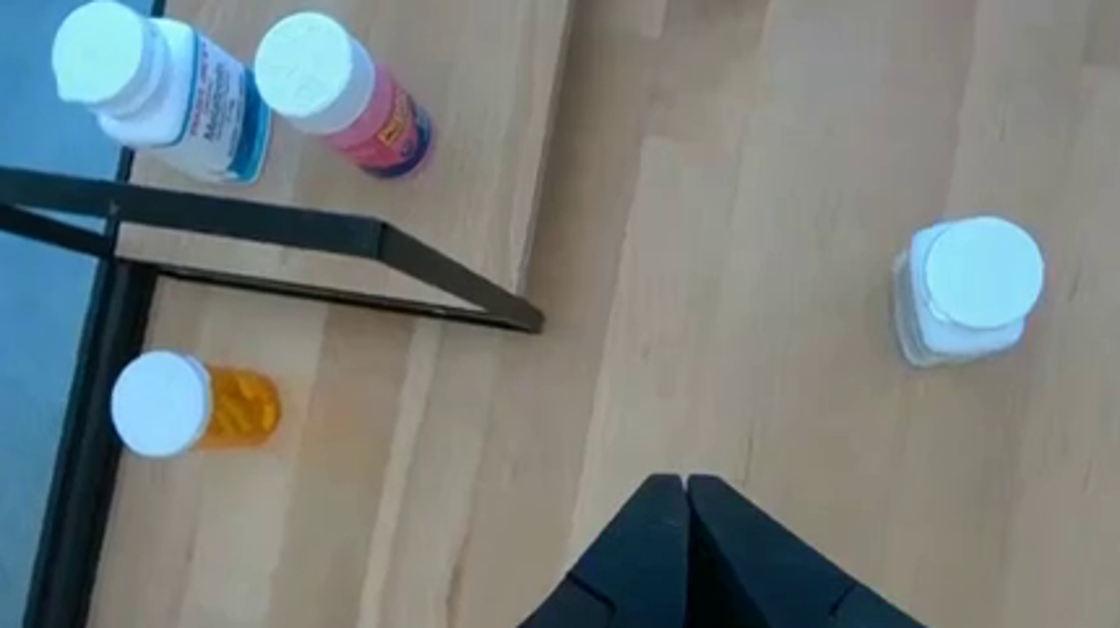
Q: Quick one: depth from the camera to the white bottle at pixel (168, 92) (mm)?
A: 318 millimetres.
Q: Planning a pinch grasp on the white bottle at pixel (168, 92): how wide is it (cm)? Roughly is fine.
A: 5 centimetres.
